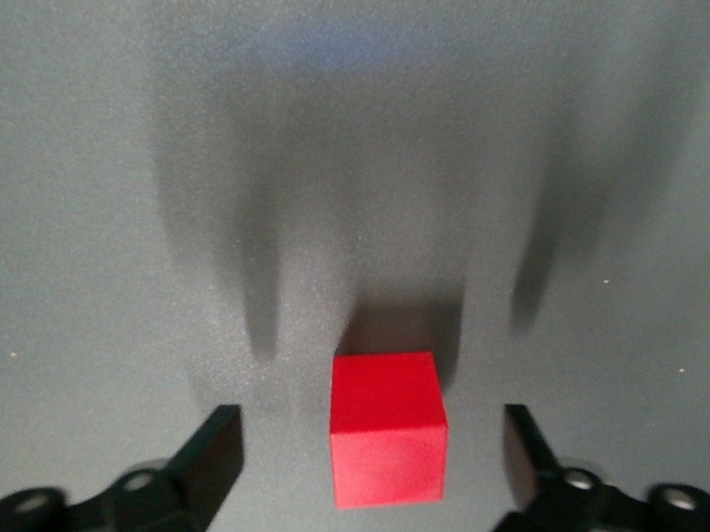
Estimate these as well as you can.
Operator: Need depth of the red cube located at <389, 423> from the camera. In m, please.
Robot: Maybe 0.136m.
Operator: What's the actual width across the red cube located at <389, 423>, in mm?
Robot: 33mm
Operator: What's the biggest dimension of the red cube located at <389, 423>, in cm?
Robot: I'd put the red cube located at <389, 423> at 4.6cm.
